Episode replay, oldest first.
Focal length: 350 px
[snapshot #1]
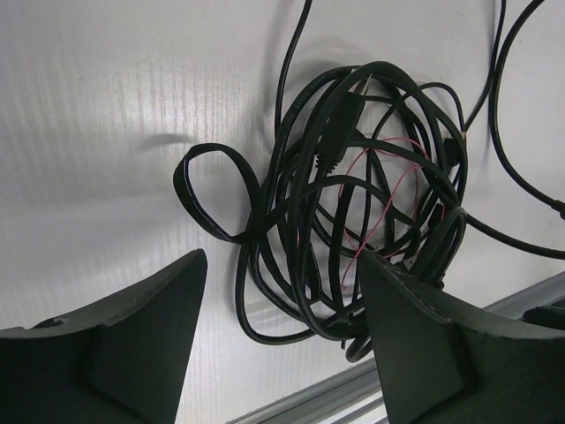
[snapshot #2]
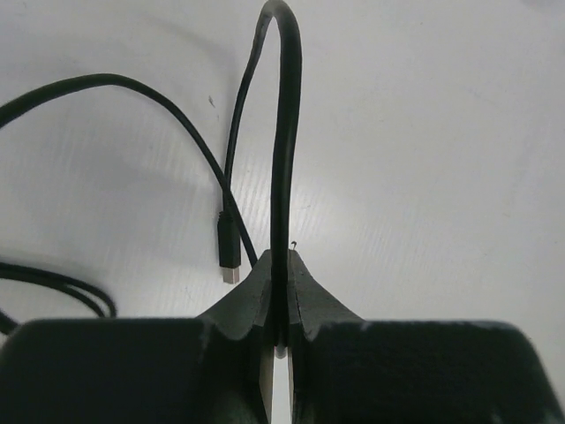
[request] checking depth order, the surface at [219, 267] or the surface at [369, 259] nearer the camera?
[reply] surface at [219, 267]
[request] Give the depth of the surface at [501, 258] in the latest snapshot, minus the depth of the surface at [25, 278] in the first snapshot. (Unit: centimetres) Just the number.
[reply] 19.6
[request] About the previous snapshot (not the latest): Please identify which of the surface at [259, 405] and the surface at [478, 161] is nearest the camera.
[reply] surface at [259, 405]
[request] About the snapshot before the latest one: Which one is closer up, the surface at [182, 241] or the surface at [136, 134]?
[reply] surface at [136, 134]
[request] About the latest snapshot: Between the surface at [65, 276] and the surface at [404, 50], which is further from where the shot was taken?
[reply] surface at [404, 50]
